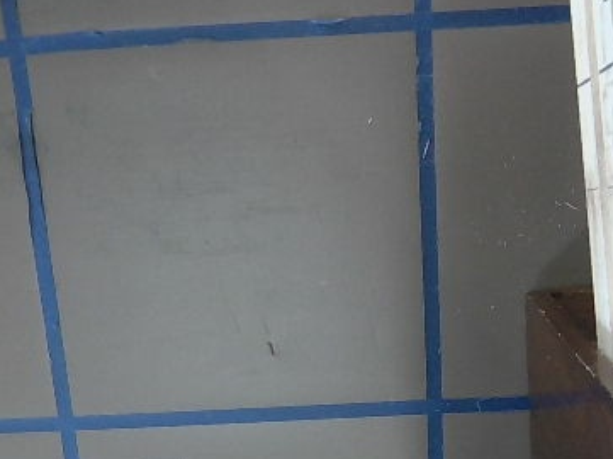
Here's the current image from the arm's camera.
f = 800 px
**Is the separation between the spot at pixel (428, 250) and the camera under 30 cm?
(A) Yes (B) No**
B

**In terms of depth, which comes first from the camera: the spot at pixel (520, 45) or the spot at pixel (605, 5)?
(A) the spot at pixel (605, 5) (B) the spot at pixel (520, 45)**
A

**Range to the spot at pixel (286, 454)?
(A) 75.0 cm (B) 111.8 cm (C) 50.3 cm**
C

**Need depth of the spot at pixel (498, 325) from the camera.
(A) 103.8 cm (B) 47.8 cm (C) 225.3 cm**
B

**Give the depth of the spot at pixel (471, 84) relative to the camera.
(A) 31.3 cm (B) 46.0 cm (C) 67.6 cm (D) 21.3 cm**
B

